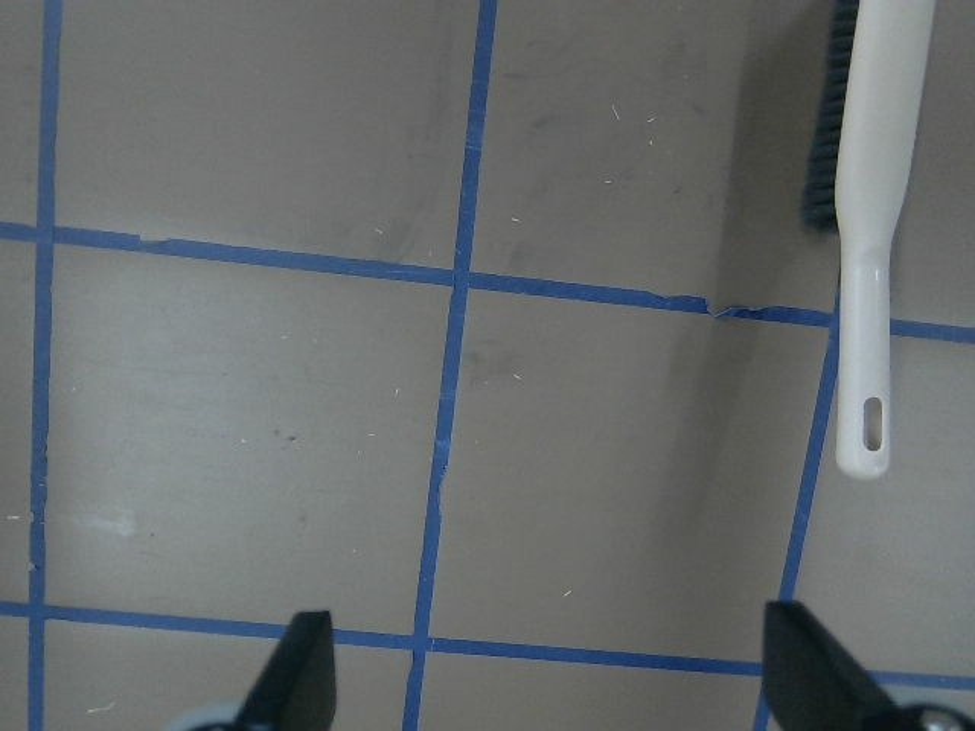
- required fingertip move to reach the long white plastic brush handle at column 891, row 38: 19.1 cm to the right, 20.4 cm up, 22.2 cm forward
